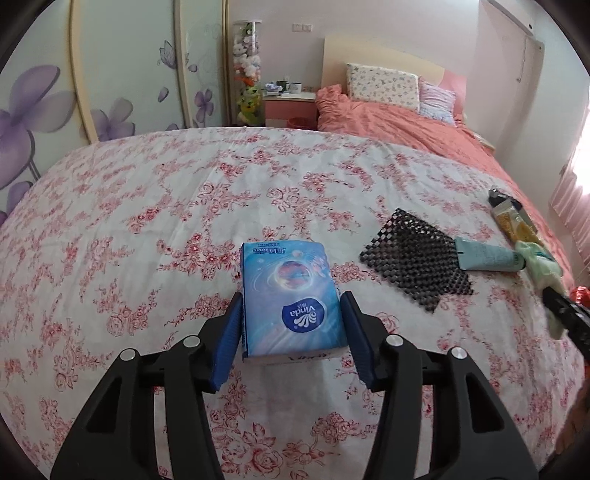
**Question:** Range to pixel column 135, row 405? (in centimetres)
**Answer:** 4.1 centimetres

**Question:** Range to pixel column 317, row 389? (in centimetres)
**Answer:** 11.3 centimetres

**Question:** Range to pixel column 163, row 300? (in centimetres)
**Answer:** 14.4 centimetres

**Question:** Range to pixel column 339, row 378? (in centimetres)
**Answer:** 11.8 centimetres

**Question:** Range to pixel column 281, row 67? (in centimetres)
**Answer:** 164.9 centimetres

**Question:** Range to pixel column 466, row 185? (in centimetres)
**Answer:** 28.7 centimetres

